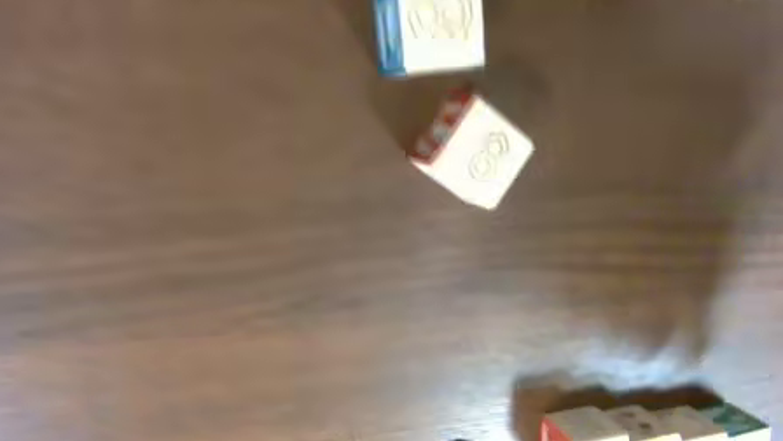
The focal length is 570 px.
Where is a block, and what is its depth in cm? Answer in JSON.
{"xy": [472, 149], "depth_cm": 20.8}
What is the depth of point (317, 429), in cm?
25.0
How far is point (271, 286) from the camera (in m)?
0.23
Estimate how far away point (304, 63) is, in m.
0.21
